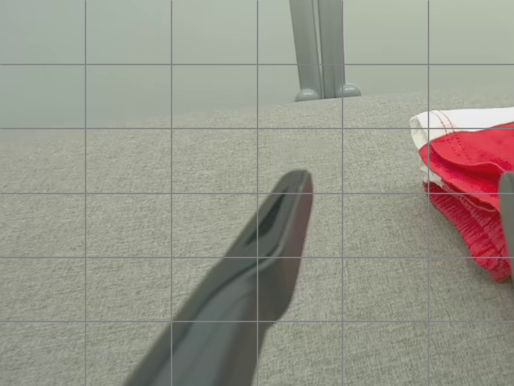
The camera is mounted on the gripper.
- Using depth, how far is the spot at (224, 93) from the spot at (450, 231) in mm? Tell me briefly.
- Approximately 568 mm.
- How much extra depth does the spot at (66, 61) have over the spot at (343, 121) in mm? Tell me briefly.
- 359 mm.
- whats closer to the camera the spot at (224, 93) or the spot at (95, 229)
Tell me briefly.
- It looks like the spot at (95, 229) is nearer.
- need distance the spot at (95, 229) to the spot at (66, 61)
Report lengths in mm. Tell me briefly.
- Around 507 mm.
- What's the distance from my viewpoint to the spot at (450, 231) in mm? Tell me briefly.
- It's 237 mm away.
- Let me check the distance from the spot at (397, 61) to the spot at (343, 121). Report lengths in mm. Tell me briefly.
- roughly 408 mm
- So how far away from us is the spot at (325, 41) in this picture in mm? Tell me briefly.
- Maybe 697 mm.
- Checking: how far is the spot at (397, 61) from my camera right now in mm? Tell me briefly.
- 711 mm.
